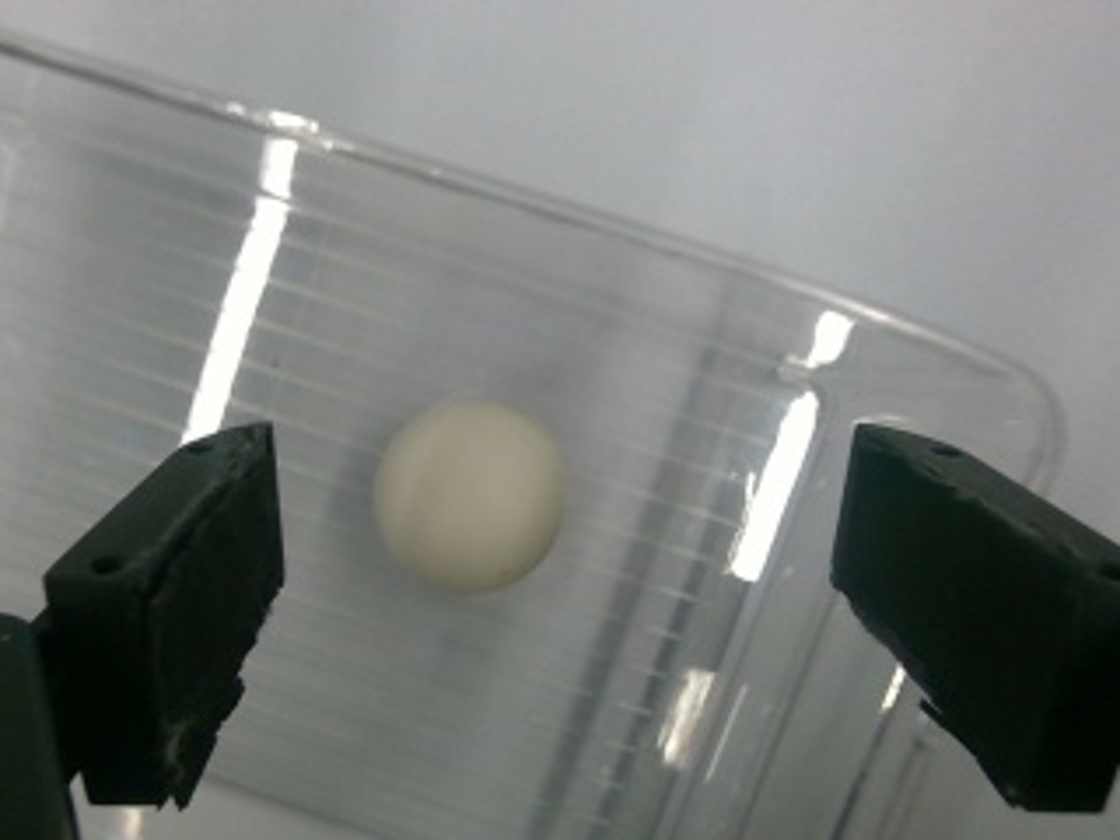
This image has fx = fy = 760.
Prompt: Test: the white ball width greater than 10 cm? Answer yes or no.
Response: No.

Prompt: depth from camera for the white ball
[cm] Leave out the unit.
Response: 16.3

